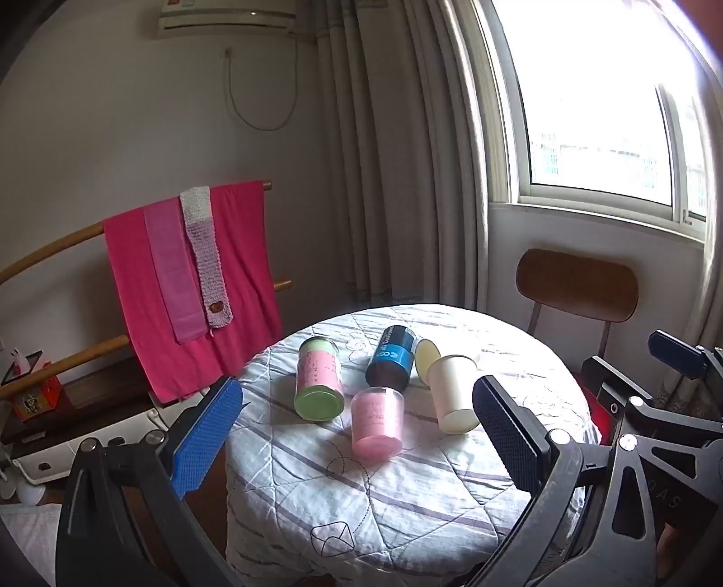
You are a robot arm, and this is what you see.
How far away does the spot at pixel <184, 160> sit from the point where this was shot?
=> 1058 mm.
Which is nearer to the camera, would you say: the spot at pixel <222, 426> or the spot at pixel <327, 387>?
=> The spot at pixel <222, 426>.
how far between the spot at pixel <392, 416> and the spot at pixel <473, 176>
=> 864 mm.
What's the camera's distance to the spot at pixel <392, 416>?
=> 284 mm.
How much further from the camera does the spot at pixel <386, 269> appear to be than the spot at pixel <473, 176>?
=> 535 mm.
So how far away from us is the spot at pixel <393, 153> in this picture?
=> 1090 mm.
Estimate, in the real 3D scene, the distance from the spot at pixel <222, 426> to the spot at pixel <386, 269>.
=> 1314 mm.
